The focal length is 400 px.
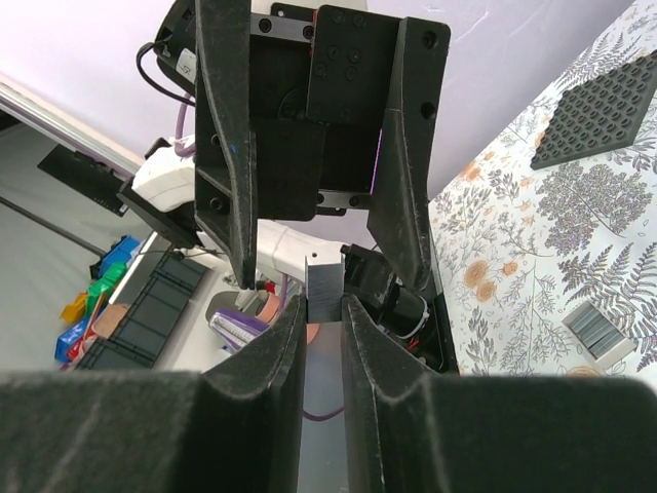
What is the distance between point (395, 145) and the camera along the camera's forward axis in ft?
0.55

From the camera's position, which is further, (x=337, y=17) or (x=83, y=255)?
(x=83, y=255)

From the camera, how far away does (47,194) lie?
291.6cm

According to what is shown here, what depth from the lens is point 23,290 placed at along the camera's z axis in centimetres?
254.8

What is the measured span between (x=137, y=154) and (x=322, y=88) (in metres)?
0.72

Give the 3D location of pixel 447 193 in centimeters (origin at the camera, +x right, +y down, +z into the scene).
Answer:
(21.0, -10.2, 71.7)

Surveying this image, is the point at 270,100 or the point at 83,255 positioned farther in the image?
the point at 83,255

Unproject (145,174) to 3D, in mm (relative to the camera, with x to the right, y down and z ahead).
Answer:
(-207, -87, 452)

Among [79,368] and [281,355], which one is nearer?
[281,355]

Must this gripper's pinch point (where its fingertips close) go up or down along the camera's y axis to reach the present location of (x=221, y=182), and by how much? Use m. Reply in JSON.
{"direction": "up", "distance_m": 0.048}

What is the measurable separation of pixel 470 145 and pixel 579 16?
23.7 cm

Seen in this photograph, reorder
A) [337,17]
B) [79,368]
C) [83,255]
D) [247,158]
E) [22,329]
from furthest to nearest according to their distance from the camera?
[83,255] > [22,329] > [79,368] > [337,17] > [247,158]

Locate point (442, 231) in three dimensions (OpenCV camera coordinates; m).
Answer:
(0.185, -0.031, 0.655)

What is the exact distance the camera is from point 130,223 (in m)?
3.07

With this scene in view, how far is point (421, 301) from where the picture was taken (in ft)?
1.81

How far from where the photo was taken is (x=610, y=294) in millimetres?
347

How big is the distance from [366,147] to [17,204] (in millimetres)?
3405

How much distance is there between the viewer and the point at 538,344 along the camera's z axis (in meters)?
0.38

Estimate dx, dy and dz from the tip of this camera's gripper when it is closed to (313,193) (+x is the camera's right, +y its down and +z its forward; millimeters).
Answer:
(-6, -48, 52)

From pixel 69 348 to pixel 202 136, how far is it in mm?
2704

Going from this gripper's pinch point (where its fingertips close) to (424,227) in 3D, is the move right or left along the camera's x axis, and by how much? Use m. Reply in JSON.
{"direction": "right", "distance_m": 0.037}

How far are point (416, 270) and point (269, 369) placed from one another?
0.08 meters

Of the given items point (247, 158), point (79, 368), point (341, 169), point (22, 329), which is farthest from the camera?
point (22, 329)

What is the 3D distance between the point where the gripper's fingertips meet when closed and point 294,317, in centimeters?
3.6

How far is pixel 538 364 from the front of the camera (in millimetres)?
371

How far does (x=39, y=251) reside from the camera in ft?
8.93

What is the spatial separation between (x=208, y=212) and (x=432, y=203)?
609 mm
